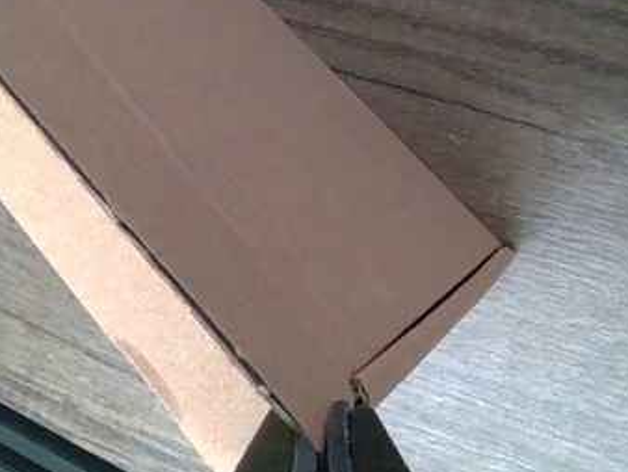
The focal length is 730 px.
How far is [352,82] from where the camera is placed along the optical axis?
24.0 centimetres

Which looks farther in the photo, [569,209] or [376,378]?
[569,209]

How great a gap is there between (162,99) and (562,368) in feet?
0.498

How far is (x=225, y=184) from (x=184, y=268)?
0.099ft

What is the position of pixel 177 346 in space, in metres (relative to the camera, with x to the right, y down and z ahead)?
(-0.019, 0.016, 0.104)

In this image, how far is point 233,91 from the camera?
0.171 meters

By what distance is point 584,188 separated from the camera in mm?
217

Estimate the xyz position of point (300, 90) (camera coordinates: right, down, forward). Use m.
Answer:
(-0.004, -0.042, 0.207)

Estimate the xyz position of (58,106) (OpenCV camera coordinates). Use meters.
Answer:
(-0.042, -0.021, 0.118)

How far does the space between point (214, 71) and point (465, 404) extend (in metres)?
0.138

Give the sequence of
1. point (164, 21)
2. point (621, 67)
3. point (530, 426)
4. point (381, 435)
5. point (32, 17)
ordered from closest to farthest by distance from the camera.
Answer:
1. point (381, 435)
2. point (32, 17)
3. point (164, 21)
4. point (621, 67)
5. point (530, 426)

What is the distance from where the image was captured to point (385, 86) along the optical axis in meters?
0.236

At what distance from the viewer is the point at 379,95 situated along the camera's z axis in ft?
0.778

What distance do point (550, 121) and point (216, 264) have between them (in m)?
0.141

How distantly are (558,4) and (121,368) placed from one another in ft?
0.690

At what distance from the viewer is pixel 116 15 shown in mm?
158

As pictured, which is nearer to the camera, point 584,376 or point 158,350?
point 158,350

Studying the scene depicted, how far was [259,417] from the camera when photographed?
0.097 meters

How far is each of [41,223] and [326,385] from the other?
0.052 m

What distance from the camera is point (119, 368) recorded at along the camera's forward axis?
29.5 cm

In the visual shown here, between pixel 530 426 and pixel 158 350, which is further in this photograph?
pixel 530 426

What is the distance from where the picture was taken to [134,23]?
0.162 metres

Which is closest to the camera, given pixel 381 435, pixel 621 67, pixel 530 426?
pixel 381 435
